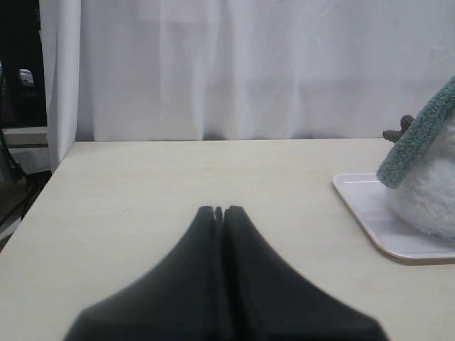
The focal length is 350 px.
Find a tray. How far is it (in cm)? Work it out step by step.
Position in the image: (369, 219)
Opposite edges: (336, 175), (434, 262)
Span in pixels = √((434 - 336)² + (262 - 175)²) = 131 px
Real span ≈ 19.6 cm
Distance from the camera = focal length × real span / span in pixels = 350 × 19.6 / 131 = 52.4 cm
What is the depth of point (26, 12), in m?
0.706
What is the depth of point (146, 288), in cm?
6.6
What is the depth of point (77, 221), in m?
0.469
